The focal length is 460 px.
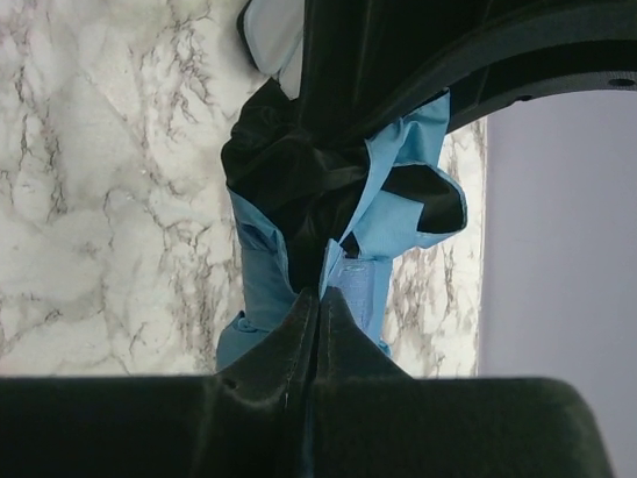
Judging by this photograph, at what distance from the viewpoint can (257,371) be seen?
0.082 m

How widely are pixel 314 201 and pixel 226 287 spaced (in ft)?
1.158

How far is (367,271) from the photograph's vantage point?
154 mm

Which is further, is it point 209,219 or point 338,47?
point 209,219

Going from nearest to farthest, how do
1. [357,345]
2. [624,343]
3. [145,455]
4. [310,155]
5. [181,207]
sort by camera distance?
1. [145,455]
2. [357,345]
3. [310,155]
4. [181,207]
5. [624,343]

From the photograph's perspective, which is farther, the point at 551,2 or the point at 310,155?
the point at 310,155

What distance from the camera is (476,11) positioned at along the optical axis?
125mm

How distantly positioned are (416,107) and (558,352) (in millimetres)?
594

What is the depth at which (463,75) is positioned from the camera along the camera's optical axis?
0.448 feet

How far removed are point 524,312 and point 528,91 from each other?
0.598 meters

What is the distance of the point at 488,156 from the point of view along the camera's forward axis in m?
0.774

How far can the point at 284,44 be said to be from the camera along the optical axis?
543 mm

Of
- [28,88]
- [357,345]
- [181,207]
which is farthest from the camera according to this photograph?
[181,207]

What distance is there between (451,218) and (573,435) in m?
0.137

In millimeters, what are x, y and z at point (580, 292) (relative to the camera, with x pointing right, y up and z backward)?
(365, -74, -614)

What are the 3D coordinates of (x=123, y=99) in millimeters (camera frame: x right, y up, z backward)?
(-183, 131, -435)

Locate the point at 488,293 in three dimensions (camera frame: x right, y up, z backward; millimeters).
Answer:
(279, -89, -733)

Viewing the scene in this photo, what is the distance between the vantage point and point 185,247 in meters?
0.457

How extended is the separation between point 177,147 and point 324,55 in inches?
13.25

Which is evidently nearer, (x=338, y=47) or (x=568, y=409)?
(x=568, y=409)

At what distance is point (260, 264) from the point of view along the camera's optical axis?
0.158 meters

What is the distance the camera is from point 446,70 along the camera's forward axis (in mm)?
133

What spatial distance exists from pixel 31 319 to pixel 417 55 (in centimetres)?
37.7
